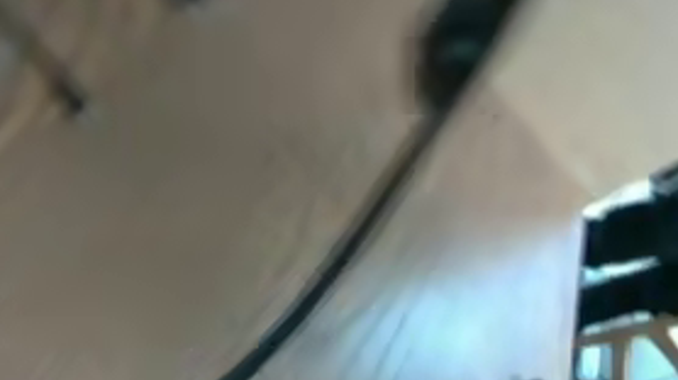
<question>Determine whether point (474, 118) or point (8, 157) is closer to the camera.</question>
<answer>Point (8, 157).</answer>
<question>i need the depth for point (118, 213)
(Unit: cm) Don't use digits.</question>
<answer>Forty-three centimetres.</answer>
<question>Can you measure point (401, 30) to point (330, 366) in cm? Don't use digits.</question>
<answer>Forty-one centimetres.</answer>
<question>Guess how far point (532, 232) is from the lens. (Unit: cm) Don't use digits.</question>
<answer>Seventy-nine centimetres.</answer>
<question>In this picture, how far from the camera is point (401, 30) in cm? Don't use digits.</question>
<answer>Eighty centimetres.</answer>
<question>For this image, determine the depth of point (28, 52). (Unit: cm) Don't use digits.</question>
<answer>Forty-four centimetres.</answer>
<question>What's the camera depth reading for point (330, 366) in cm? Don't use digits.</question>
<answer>Forty-nine centimetres.</answer>
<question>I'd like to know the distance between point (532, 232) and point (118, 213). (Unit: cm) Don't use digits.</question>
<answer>Forty-eight centimetres.</answer>
